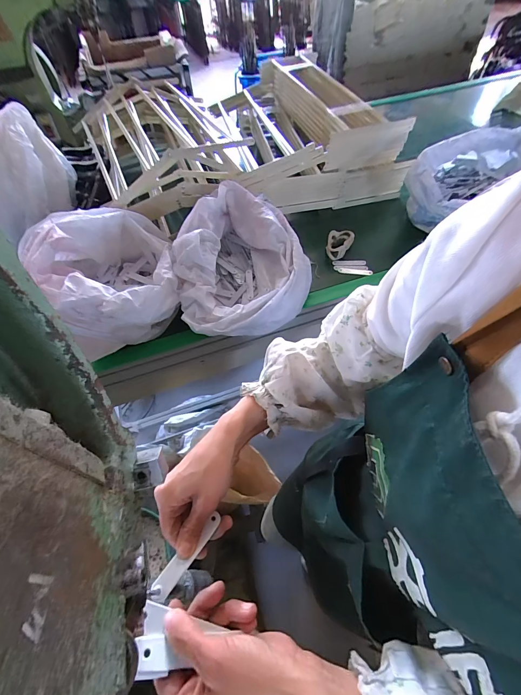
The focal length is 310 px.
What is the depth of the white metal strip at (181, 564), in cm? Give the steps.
Edge pixels: (217, 512), (152, 600)
Physical size ~ 10.8 cm
Size in the image = sqrt((217 - 152)**2 + (600 - 512)**2) = 109 px
Depth = focal length * physical size / size in the image = 310 * 10.8 / 109 = 30.7 cm
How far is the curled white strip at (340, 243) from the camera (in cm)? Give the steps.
Edge pixels: (334, 229), (334, 261)
Physical size ~ 8.7 cm
Size in the image = 261 - 229 = 32 px
Depth = focal length * physical size / size in the image = 310 * 8.7 / 32 = 84.3 cm
